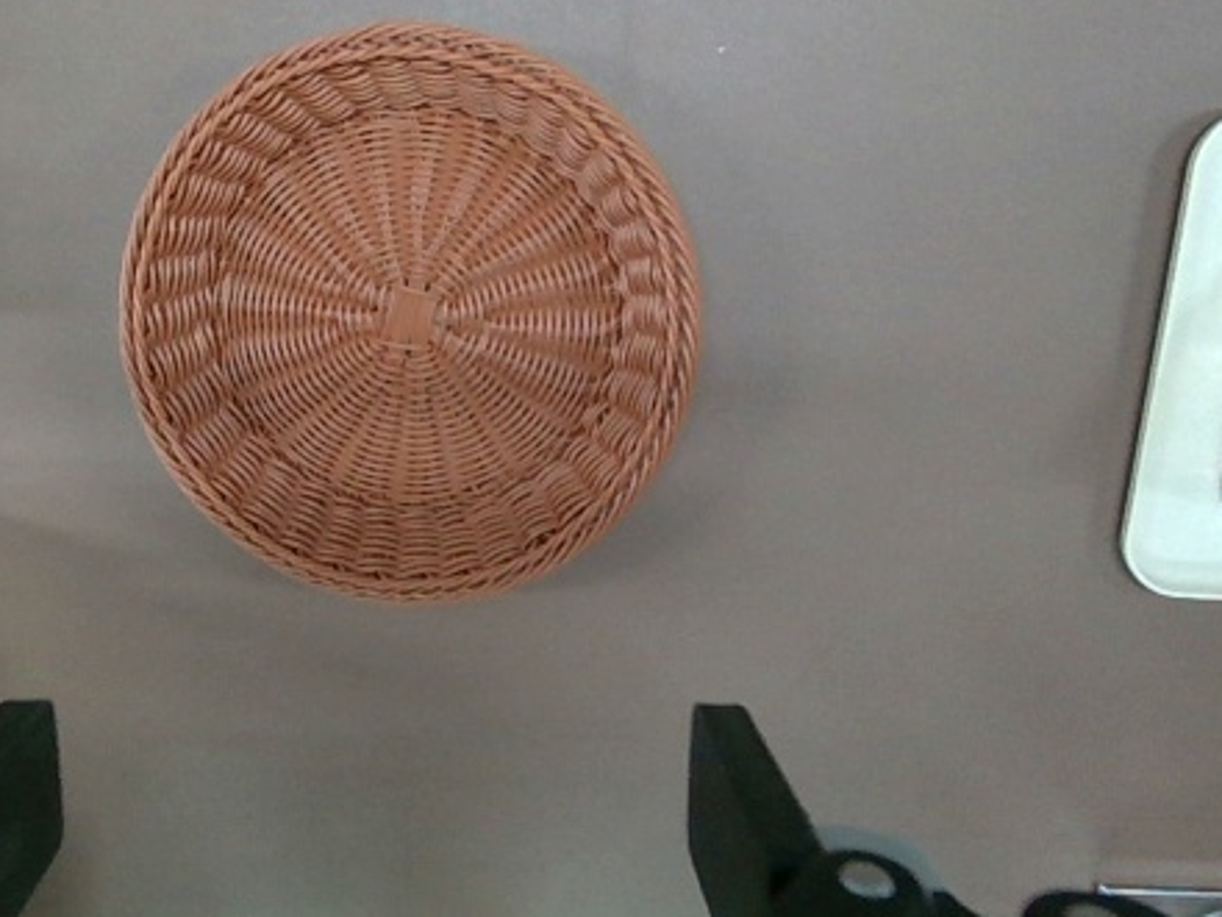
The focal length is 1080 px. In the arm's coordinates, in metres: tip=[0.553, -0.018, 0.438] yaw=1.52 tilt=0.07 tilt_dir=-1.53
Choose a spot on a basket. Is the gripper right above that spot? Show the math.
Basket: pixel (412, 312)
Spot straight below the gripper: (493, 337)
Error right in the picture ≈ -0.044 m
Error up in the picture ≈ 0.014 m
Picture right, in the arm's axes = (cos(yaw), sin(yaw)) = (cos(1.52), sin(1.52)) = (0.051, 0.999)
Picture up, in the arm's axes = (-sin(yaw), cos(yaw)) = (-0.999, 0.051)
Move = error right × picture right + error up × picture up = -0.044 × (0.051, 0.999) + 0.014 × (-0.999, 0.051) = (-0.016, -0.043) m
Goal = tip + move = (0.553, -0.018) + (-0.016, -0.043) = (0.537, -0.061) m
Distance to move = √((-0.016)² + (-0.043)²) = 0.046 m
Lined up (within 0.02 m)? 0.046 ≥ 0.02, so no
